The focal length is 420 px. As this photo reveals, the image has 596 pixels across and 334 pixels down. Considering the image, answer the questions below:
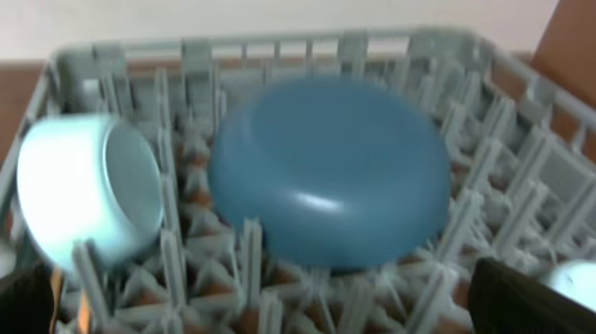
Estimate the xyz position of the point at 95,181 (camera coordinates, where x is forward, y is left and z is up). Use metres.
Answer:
(0.244, 0.123, -0.009)

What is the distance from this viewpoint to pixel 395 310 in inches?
12.29

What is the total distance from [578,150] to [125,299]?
39.3 centimetres

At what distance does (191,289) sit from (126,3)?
0.432 metres

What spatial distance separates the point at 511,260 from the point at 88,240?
1.057 ft

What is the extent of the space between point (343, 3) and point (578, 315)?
1.966ft

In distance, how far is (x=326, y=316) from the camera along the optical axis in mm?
303

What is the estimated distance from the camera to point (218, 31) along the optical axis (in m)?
0.604

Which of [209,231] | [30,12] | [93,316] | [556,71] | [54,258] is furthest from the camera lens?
[556,71]

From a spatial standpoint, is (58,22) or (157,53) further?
(58,22)

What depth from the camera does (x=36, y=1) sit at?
52.6cm

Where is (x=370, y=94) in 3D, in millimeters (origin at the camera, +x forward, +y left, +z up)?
(353, -59, 61)

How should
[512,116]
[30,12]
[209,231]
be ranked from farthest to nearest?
[30,12] → [512,116] → [209,231]

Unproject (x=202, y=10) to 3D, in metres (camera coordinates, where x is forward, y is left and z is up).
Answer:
(0.579, 0.138, 0.225)

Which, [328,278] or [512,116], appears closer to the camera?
[328,278]

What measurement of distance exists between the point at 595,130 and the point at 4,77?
0.684 metres

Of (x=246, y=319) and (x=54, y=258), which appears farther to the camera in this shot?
(x=246, y=319)

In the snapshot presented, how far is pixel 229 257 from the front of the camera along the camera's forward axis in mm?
338

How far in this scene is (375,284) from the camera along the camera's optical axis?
1.068 ft

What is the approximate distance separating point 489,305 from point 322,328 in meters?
0.226

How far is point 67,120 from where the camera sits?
0.868 ft

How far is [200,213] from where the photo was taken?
1.186ft

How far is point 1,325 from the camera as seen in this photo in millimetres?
73
